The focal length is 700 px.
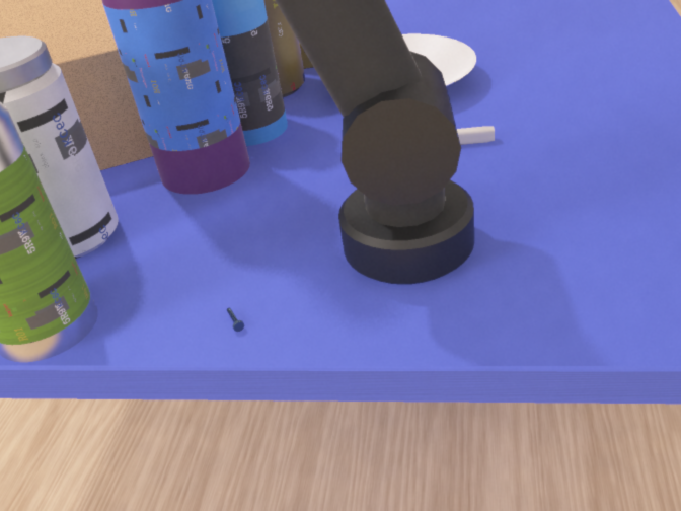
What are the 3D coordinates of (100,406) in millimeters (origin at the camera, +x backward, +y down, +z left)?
(-1336, 279, 444)

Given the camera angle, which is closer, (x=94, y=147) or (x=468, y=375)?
(x=468, y=375)

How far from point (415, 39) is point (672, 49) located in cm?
26.2

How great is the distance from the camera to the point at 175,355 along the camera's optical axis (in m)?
0.43

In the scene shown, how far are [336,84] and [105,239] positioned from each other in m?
0.24

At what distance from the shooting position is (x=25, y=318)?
16.70 inches

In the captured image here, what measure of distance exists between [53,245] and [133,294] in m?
0.08

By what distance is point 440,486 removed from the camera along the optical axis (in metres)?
1.09

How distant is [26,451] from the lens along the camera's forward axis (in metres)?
1.27

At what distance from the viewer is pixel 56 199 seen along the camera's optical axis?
49.4 centimetres

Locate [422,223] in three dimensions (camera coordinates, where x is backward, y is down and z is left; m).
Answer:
(-0.446, -0.020, -0.052)

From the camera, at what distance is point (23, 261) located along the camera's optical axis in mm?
407

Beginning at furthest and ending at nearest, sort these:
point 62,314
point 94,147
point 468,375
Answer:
point 94,147 → point 62,314 → point 468,375

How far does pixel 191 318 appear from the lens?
45.6cm

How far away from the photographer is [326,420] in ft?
4.04

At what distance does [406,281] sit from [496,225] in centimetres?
9.0
